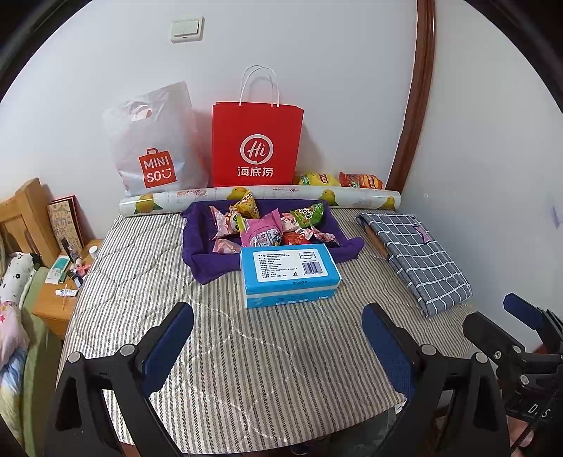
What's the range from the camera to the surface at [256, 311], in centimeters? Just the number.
34.0

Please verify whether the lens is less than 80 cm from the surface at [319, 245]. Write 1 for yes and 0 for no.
1

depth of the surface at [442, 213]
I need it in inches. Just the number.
23.2

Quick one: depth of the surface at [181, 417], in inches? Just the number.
7.5

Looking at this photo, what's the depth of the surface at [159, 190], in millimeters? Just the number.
487

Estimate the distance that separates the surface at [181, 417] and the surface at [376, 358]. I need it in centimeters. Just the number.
30.1

